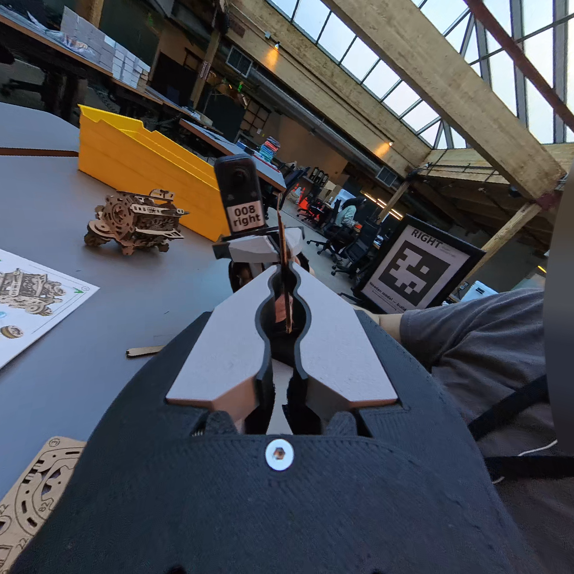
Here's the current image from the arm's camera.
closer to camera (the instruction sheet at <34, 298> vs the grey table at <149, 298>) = instruction sheet
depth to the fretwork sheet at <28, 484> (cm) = 13
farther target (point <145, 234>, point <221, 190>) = point <145, 234>
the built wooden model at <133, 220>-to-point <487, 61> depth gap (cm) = 398
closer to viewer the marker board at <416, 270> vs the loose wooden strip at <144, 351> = loose wooden strip
